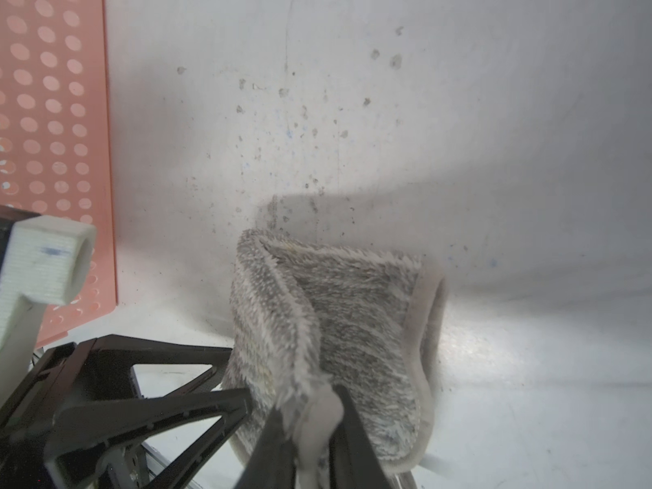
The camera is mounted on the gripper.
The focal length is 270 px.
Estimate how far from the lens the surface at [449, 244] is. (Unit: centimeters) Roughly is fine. It's 12 centimeters away.
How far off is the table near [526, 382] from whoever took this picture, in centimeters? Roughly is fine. Its depth is about 12 centimeters.
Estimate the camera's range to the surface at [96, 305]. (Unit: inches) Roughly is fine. 11 inches from the camera.
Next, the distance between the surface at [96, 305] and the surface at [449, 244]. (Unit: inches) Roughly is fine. About 13 inches apart.
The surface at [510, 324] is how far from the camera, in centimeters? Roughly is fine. Roughly 12 centimeters.
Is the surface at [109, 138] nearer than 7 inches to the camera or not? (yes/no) no
